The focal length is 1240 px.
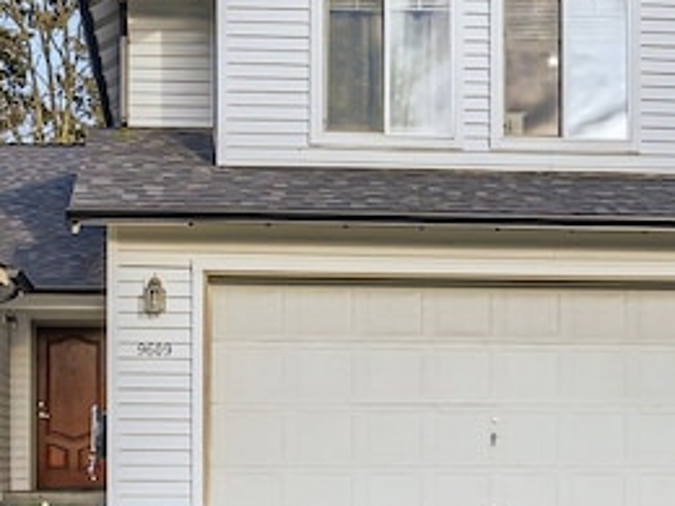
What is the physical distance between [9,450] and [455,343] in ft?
18.7

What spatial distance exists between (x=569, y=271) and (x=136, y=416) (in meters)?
3.93

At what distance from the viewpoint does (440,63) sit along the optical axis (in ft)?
37.4

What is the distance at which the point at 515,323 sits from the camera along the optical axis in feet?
36.2

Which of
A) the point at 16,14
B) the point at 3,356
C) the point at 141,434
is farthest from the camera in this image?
the point at 16,14

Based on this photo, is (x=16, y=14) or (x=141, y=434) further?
(x=16, y=14)

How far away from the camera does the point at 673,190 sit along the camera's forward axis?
11.4m

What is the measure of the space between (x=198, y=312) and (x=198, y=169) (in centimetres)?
144

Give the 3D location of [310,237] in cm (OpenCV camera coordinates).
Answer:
(-24, -13, 1053)

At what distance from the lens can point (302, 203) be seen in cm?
1040

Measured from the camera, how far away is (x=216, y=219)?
33.4ft

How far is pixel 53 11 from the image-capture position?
28.2 m

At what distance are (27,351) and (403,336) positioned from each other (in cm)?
532

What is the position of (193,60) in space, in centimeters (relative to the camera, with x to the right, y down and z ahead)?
(-145, -193, 1235)

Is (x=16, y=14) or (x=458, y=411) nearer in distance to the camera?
(x=458, y=411)

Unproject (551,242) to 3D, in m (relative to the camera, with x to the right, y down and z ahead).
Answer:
(1.83, -0.09, 10.84)

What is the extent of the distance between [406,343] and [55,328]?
17.6 ft

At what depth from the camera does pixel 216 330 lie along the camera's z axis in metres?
10.6

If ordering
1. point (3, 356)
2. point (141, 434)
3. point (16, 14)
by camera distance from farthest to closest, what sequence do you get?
point (16, 14) > point (3, 356) > point (141, 434)

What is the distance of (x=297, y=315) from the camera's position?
10.7 meters

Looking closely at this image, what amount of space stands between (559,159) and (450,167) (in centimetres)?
101

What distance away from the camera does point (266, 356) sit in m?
10.7
